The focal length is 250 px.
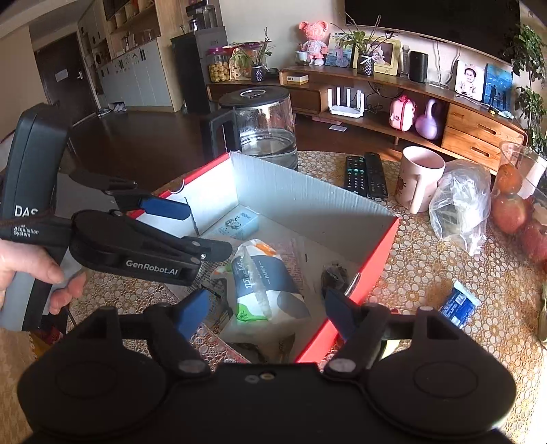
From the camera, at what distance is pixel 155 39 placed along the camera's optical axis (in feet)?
6.61

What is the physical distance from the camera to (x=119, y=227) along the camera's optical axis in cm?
14.4

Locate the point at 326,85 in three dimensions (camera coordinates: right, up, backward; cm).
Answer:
(40.8, 104.2, -155.3)

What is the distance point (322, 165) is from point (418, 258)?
0.30 meters

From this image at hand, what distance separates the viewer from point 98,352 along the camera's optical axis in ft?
0.17

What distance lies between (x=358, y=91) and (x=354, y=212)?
63.92 inches

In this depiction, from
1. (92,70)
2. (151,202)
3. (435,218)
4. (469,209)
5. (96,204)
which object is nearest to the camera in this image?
(96,204)

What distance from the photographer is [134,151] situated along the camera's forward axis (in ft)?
6.88

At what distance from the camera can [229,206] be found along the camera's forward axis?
1.488ft

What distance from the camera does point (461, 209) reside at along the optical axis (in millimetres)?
315

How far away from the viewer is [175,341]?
6.5 centimetres

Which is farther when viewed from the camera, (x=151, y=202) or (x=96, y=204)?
(x=151, y=202)

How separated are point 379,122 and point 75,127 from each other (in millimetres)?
5077

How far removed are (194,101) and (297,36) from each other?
1267 mm

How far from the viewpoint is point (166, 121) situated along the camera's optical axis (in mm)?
2525

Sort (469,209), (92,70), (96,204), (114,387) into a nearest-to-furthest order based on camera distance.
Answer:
(114,387), (96,204), (469,209), (92,70)

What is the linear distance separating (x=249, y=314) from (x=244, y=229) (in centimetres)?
18.8

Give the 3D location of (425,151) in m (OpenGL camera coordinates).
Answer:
(0.290, 0.152, -0.391)

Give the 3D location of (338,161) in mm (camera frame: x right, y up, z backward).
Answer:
(159, 163, -548)

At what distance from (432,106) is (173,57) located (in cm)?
263.6

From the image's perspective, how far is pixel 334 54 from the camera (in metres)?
1.50

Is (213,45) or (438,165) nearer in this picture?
(438,165)
